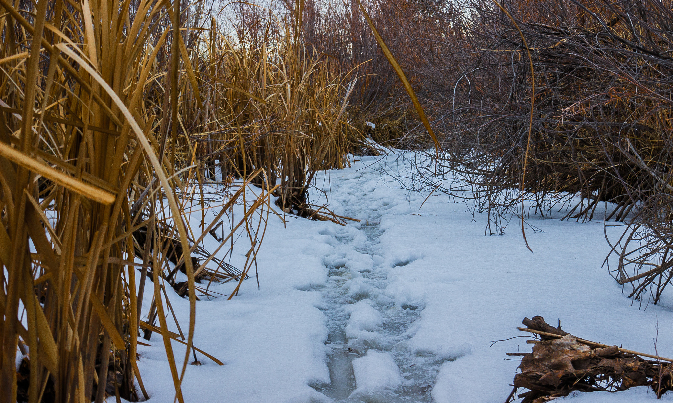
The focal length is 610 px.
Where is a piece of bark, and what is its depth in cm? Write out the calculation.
Pixel: (542, 326)
Edges: (523, 319), (568, 334)
Size in the image = sqrt((568 - 523)**2 + (334 - 319)**2) = 47 px
Physical size ~ 18.0 cm
Distance from the camera = focal length * physical size / size in the image = 610 * 18.0 / 47 = 233.6 cm
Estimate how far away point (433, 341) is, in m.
2.605
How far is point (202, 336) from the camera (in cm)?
250.5
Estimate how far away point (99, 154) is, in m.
1.543
